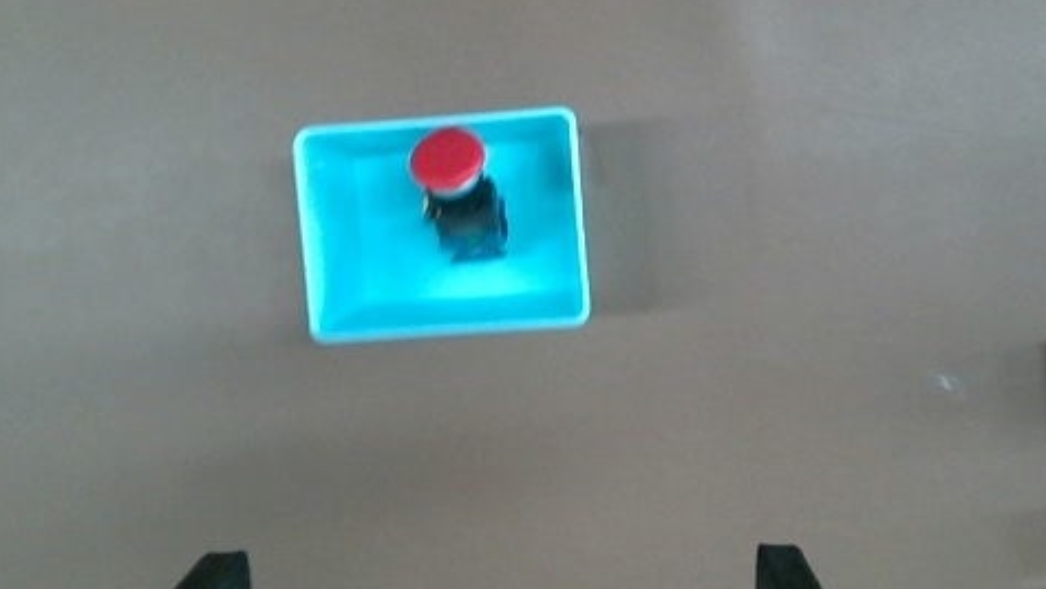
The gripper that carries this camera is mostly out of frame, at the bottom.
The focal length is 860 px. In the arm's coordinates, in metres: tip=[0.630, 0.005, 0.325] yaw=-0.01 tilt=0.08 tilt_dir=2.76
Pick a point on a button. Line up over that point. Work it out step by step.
Button: at (451, 159)
Going straight down, the gripper lands at: (586, 317)
Gap right in the picture ≈ -0.061 m
Gap up in the picture ≈ 0.089 m
Picture right, in the arm's axes = (cos(yaw), sin(yaw)) = (cos(-0.01), sin(-0.01)) = (1.000, -0.010)
Picture up, in the arm's axes = (-sin(yaw), cos(yaw)) = (0.010, 1.000)
Move = gap right * picture right + gap up * picture up = -0.061 * (1.000, -0.010) + 0.089 * (0.010, 1.000) = (-0.060, 0.090) m
Target = tip + move = (0.630, 0.005) + (-0.060, 0.090) = (0.570, 0.095) m
Distance to move = sqrt((-0.060)^2 + 0.090^2) = 0.108 m
Already lined up (within 0.02 m)? 0.108 >= 0.02, so no
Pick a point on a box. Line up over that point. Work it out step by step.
Box: at (546, 261)
Going straight down, the gripper lands at: (586, 317)
Gap right in the picture ≈ -0.022 m
Gap up in the picture ≈ 0.033 m
Picture right, in the arm's axes = (cos(yaw), sin(yaw)) = (cos(-0.01), sin(-0.01)) = (1.000, -0.010)
Picture up, in the arm's axes = (-sin(yaw), cos(yaw)) = (0.010, 1.000)
Move = gap right * picture right + gap up * picture up = -0.022 * (1.000, -0.010) + 0.033 * (0.010, 1.000) = (-0.022, 0.033) m
Target = tip + move = (0.630, 0.005) + (-0.022, 0.033) = (0.608, 0.038) m
Distance to move = sqrt((-0.022)^2 + 0.033^2) = 0.040 m
Already lined up (within 0.02 m)? 0.040 >= 0.02, so no
